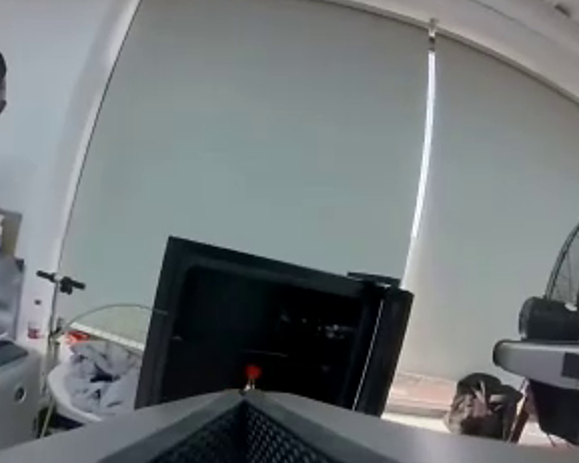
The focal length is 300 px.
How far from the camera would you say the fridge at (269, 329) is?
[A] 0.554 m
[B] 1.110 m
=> A
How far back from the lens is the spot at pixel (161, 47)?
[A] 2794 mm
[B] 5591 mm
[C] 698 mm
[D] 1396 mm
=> D
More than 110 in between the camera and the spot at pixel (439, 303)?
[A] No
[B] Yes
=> A
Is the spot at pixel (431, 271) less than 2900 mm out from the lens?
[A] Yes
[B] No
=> A
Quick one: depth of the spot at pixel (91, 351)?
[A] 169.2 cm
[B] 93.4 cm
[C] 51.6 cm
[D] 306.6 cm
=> B
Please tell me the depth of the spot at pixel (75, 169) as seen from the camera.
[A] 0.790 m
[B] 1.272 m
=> B
